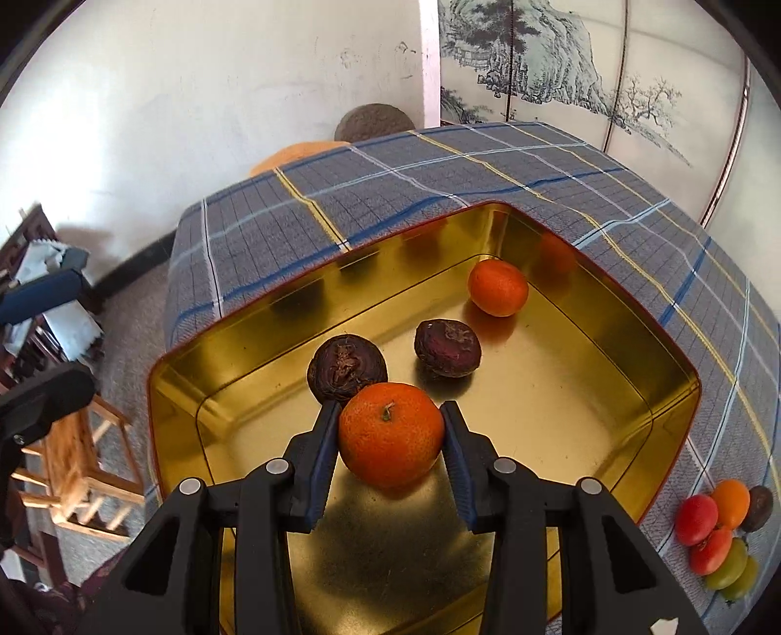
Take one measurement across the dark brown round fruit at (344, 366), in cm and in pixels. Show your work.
Actual size ≈ 3.8 cm
Endpoints: (309, 386), (378, 349)
Size in the image = √((378 - 309)² + (386 - 349)²) = 78 px
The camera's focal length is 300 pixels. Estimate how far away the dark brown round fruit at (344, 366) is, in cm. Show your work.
Depth = focal length · actual size / size in the image = 300 · 3.8 / 78 = 14.6 cm
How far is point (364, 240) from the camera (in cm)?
23.3
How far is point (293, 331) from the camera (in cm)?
16.4
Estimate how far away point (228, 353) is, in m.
0.14
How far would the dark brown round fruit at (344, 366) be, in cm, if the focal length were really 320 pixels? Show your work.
Depth = focal length · actual size / size in the image = 320 · 3.8 / 78 = 15.6 cm
